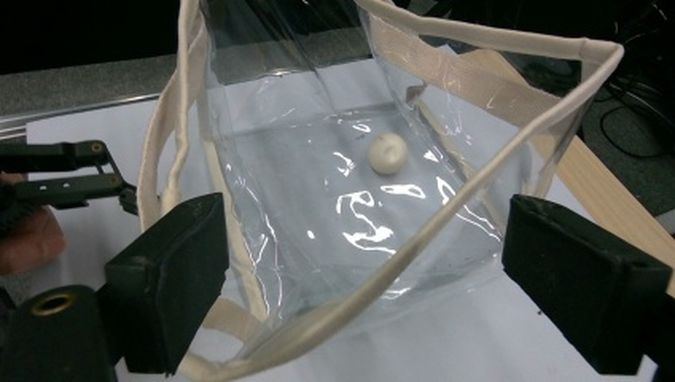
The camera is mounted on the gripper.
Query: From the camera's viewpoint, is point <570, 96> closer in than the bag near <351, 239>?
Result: yes
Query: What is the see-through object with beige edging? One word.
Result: Bag
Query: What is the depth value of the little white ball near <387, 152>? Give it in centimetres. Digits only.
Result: 35.9
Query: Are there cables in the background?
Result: Yes, on the right.
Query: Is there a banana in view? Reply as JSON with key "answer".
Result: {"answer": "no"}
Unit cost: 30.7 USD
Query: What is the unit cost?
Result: The unit cost is 30.7 USD.
